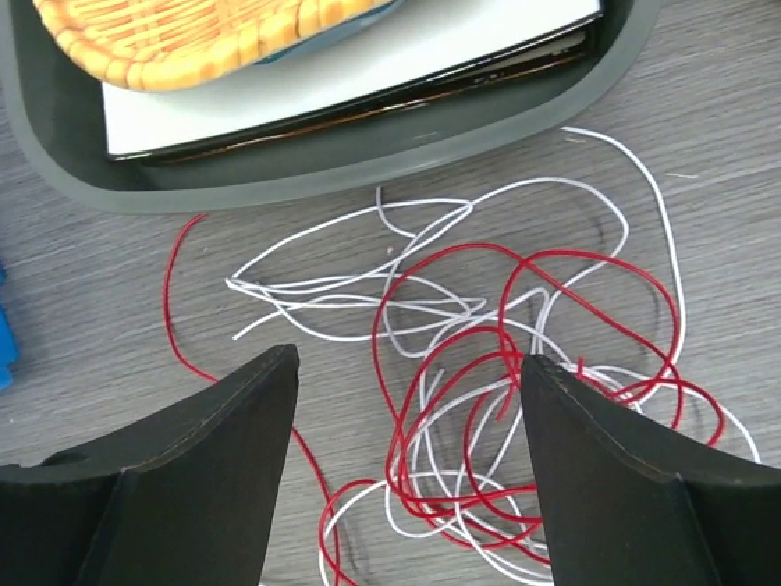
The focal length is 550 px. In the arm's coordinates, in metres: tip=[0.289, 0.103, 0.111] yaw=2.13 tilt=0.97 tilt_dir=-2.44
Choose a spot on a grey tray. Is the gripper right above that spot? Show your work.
Grey tray: at (54, 103)
Spot straight below the gripper: (454, 358)
Gap right in the image ≈ -0.159 m
Gap up in the image ≈ 0.104 m
Image right, in the arm's axes = (cos(yaw), sin(yaw)) = (cos(2.13), sin(2.13)) = (-0.531, 0.848)
Image up, in the arm's axes = (-sin(yaw), cos(yaw)) = (-0.848, -0.531)
Move = gap right × image right + gap up × image up = -0.159 × (-0.531, 0.848) + 0.104 × (-0.848, -0.531) = (-0.004, -0.190) m
New position = tip + move = (0.289, 0.103) + (-0.004, -0.190) = (0.285, -0.087) m
Distance to move = √((-0.004)² + (-0.190)²) = 0.190 m
Lined up (within 0.02 m)? 0.190 ≥ 0.02, so no
